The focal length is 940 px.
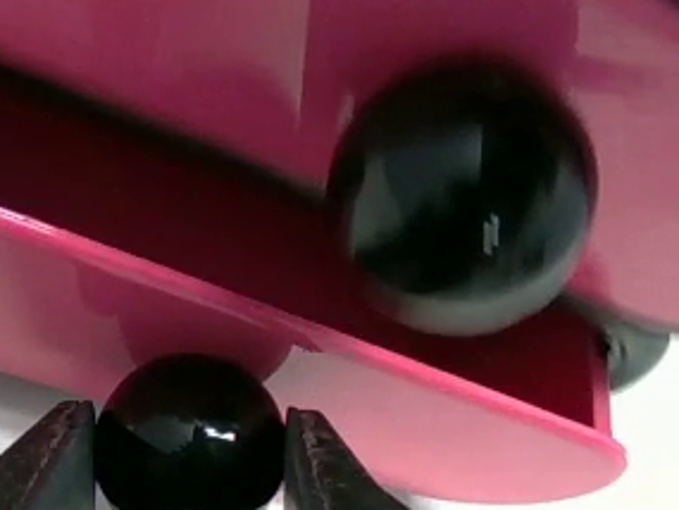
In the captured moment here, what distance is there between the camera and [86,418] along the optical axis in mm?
131

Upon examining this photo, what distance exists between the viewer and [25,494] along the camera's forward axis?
9.4 cm

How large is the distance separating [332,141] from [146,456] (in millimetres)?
46

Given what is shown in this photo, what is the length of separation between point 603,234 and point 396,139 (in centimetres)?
4.6

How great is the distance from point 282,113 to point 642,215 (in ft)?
0.17

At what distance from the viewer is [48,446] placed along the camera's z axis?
0.370ft

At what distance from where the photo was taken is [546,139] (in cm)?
10.7

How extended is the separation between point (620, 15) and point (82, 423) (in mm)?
85

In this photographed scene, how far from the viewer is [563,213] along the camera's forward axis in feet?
0.36

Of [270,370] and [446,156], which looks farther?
[270,370]

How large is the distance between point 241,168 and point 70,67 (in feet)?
0.09

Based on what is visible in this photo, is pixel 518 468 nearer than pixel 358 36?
No

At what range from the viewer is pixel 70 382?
15.1 cm

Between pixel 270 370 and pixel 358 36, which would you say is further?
pixel 270 370

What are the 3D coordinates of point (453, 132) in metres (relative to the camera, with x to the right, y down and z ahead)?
(0.012, -0.013, 0.105)

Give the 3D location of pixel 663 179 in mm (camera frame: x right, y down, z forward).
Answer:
(41, -9, 128)

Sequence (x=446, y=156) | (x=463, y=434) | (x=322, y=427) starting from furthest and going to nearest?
1. (x=463, y=434)
2. (x=322, y=427)
3. (x=446, y=156)

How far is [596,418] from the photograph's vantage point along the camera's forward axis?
6.75 inches

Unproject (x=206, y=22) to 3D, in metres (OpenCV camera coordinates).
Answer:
(-0.015, -0.025, 0.104)

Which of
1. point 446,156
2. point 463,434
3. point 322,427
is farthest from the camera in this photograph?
point 463,434

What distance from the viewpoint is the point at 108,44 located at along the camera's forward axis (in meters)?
0.11

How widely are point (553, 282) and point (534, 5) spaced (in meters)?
0.03

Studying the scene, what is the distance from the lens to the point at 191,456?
0.12m
